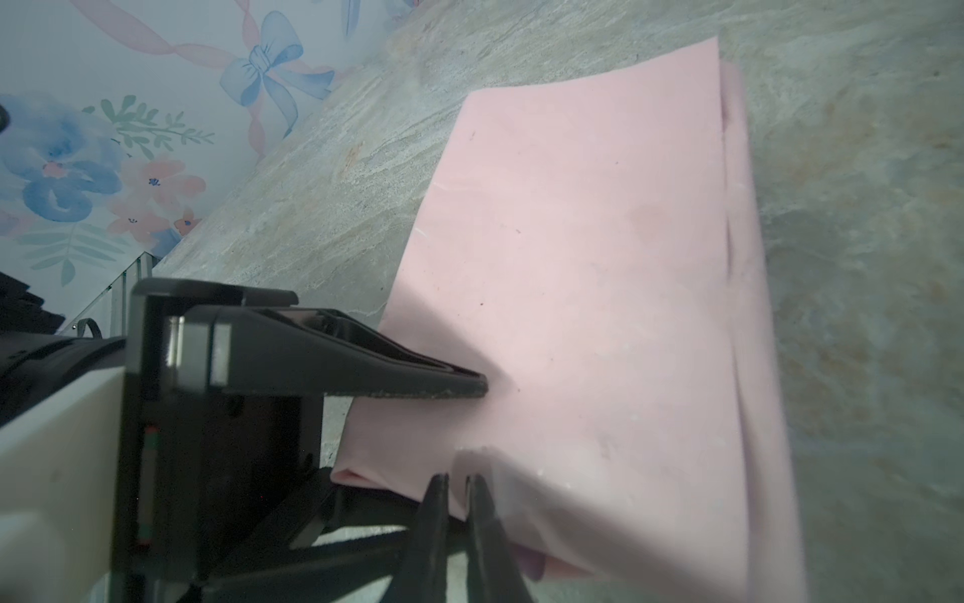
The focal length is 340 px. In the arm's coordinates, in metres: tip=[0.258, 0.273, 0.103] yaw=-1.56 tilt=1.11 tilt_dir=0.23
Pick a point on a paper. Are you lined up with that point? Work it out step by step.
Paper: pixel (580, 281)
Going straight down, the gripper lands at: (452, 494)
Gap right in the image ≈ 0.047 m
Gap up in the image ≈ 0.063 m
Image right, in the arm's axes = (cos(yaw), sin(yaw)) = (cos(-1.56), sin(-1.56)) = (0.011, -1.000)
Image up, in the arm's axes = (-sin(yaw), cos(yaw)) = (1.000, 0.011)
Move = gap right · image right + gap up · image up = 0.047 · (0.011, -1.000) + 0.063 · (1.000, 0.011) = (0.064, -0.046) m
Goal = tip + move = (0.258, 0.273) + (0.064, -0.046) = (0.322, 0.227) m
Length of the move = √(0.064² + (-0.046)²) = 0.079 m
Lined up (within 0.02 m)? 0.079 ≥ 0.02, so no
